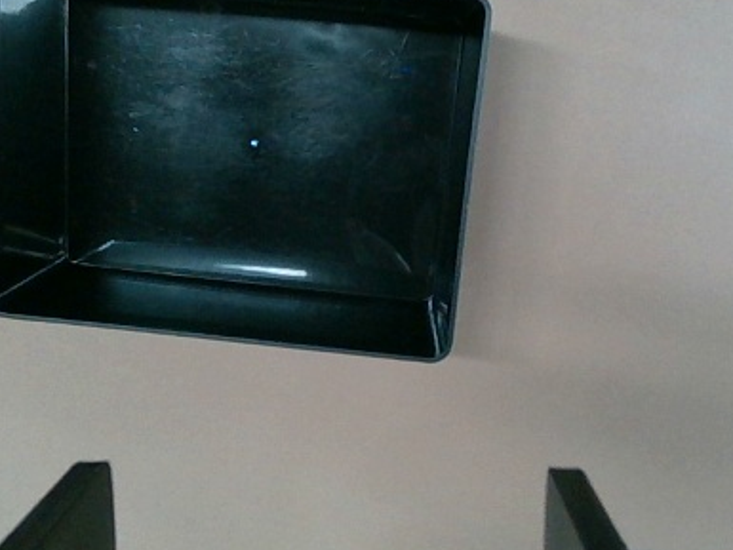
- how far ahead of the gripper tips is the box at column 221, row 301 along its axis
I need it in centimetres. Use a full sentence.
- Depth-wise, along the approach, the box at column 221, row 301 lies in front of the fingers by 39.9 cm.
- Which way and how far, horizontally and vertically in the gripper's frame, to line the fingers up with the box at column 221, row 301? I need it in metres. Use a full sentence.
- The sideways and vertical offset from the gripper's axis to the box at column 221, row 301 is 0.111 m to the left and 0.051 m down.
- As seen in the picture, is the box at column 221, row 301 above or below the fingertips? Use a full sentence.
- In the picture, the box at column 221, row 301 is above the fingertips.
